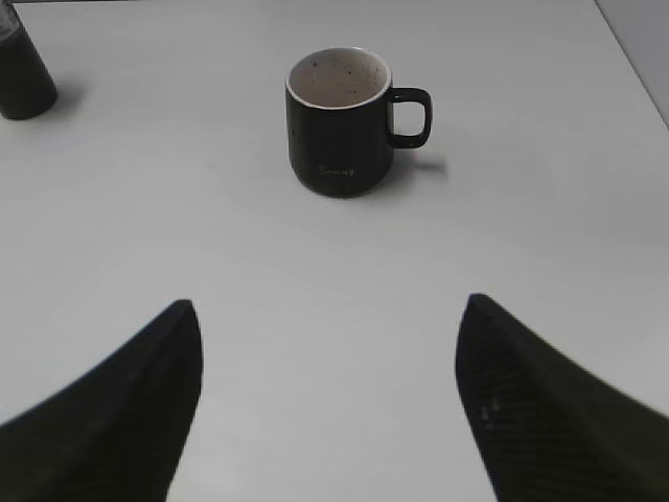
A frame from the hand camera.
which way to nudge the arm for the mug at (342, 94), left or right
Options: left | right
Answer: right
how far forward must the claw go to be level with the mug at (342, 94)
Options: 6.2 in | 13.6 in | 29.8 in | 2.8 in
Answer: 13.6 in
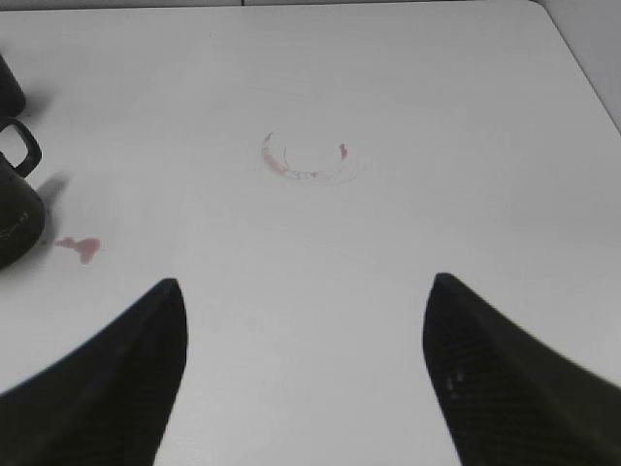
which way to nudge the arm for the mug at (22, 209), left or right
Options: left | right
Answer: left
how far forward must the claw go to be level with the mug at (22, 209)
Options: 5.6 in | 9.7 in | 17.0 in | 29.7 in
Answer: 9.7 in
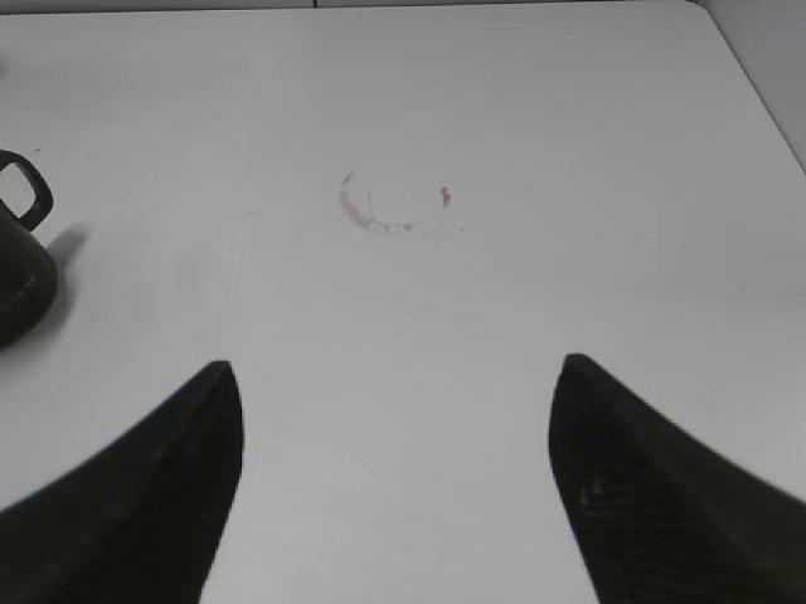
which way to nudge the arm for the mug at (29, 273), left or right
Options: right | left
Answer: left
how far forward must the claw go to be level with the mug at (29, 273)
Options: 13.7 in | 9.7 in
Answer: 9.7 in
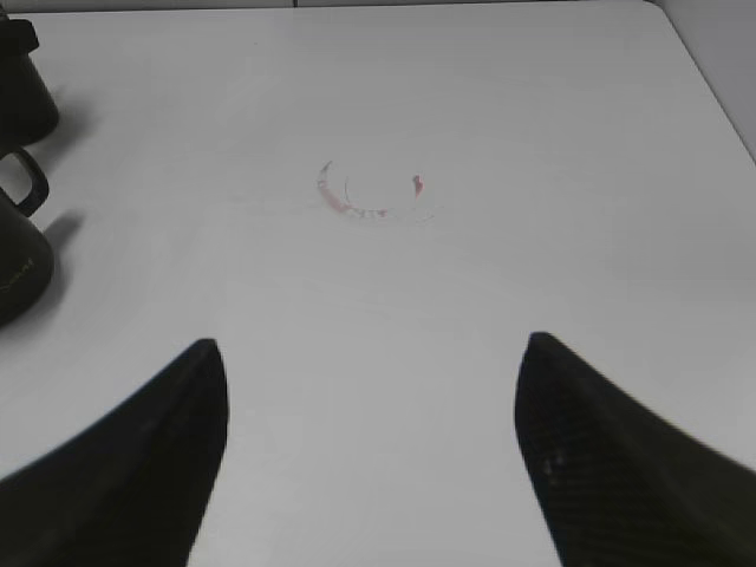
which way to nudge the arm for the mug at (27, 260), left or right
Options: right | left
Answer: left
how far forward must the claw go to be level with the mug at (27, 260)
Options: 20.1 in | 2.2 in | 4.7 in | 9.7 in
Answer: 9.7 in
